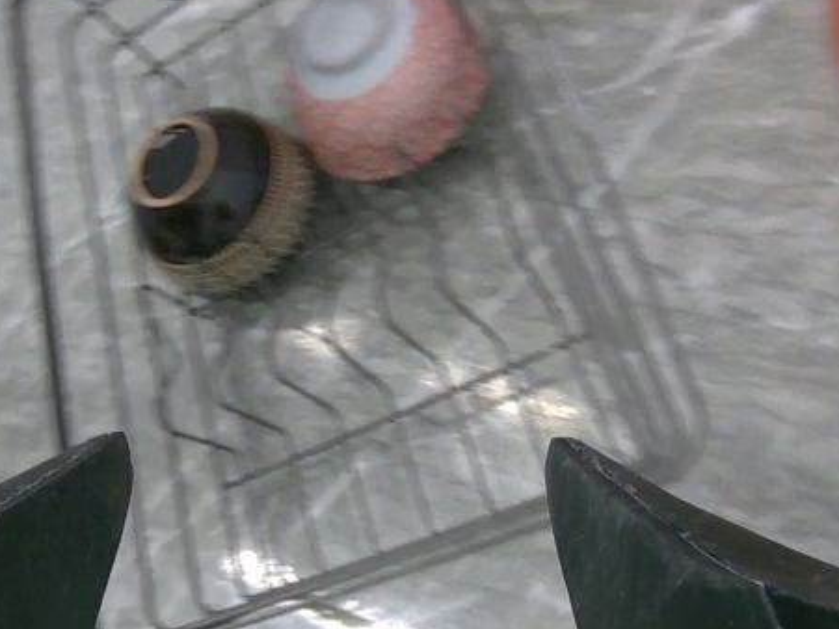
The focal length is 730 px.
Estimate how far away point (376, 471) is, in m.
0.384
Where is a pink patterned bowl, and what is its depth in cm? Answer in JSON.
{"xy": [389, 77], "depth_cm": 36.0}
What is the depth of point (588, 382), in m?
0.351
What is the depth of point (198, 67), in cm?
52.1
